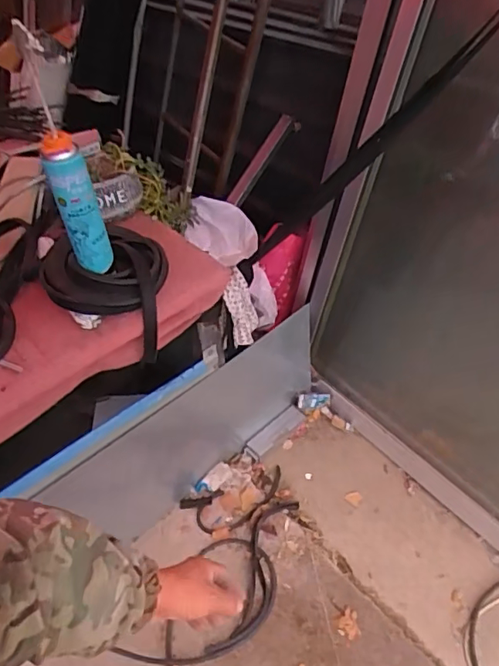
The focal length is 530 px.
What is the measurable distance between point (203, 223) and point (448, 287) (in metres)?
0.86

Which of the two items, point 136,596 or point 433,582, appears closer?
point 136,596

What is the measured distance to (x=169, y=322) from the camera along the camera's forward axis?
41.32 inches

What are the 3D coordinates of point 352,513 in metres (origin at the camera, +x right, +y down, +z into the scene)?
(0.287, 0.503, 1.472)

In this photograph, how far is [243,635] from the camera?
123.9 centimetres

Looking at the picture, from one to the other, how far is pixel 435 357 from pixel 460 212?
520 millimetres

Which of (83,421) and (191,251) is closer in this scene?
(191,251)

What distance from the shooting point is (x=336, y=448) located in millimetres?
1602

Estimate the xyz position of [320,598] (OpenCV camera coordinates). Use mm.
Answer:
(173, 651, 1296)

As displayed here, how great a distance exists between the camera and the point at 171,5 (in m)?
2.08

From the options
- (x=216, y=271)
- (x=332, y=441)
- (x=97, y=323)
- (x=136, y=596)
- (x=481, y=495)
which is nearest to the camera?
(x=136, y=596)

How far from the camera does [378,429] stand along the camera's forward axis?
1.60 m

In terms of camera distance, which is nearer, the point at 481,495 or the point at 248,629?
the point at 248,629

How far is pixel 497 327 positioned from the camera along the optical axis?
1.78m

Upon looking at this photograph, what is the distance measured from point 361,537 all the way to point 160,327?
2.727 feet

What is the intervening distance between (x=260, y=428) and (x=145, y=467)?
0.36 metres

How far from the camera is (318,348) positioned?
1.79 meters

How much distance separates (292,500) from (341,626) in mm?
338

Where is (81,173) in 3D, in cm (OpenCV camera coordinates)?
(-26.6, -25.2, 83.5)

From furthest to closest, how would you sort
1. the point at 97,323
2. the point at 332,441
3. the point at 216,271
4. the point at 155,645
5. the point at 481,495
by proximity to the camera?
the point at 332,441 → the point at 481,495 → the point at 155,645 → the point at 216,271 → the point at 97,323

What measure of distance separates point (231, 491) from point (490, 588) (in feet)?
2.29

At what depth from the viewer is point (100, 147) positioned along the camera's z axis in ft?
4.01

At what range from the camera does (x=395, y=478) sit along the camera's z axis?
152.5 centimetres
